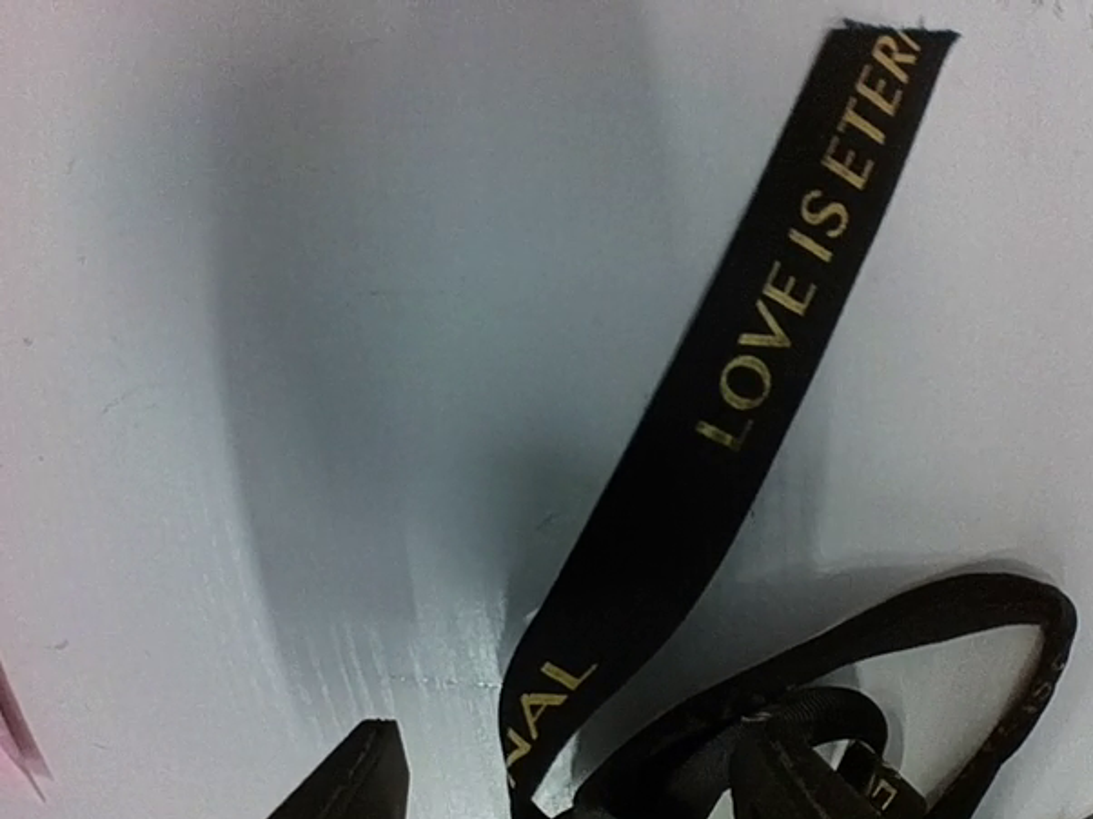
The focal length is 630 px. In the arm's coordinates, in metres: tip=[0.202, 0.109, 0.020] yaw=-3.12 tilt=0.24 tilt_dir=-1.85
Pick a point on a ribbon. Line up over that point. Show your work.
Ribbon: pixel (763, 344)
Where the gripper would land: (575, 708)
Gap right in the picture ≈ 0.035 m
Gap up in the picture ≈ 0.062 m
Picture right, in the arm's axes = (cos(yaw), sin(yaw)) = (cos(-3.12), sin(-3.12)) = (-1.000, -0.022)
Picture up, in the arm's axes = (-sin(yaw), cos(yaw)) = (0.022, -1.000)
Move = gap right * picture right + gap up * picture up = 0.035 * (-1.000, -0.022) + 0.062 * (0.022, -1.000) = (-0.034, -0.063) m
New position = tip + move = (0.202, 0.109) + (-0.034, -0.063) = (0.168, 0.046) m
Distance to move = sqrt((-0.034)^2 + (-0.063)^2) = 0.072 m
Lined up to begin with (within 0.02 m)? 0.072 >= 0.02, so no
